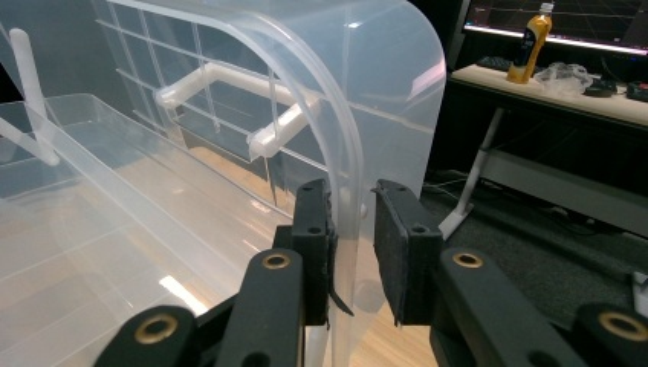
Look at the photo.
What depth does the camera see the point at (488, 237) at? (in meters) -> 1.548
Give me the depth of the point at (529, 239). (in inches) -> 61.8
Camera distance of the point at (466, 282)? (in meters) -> 0.064
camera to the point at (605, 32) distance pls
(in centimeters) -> 108.3
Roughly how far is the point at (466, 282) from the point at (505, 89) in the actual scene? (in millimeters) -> 1032
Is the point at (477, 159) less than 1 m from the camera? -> Nope.
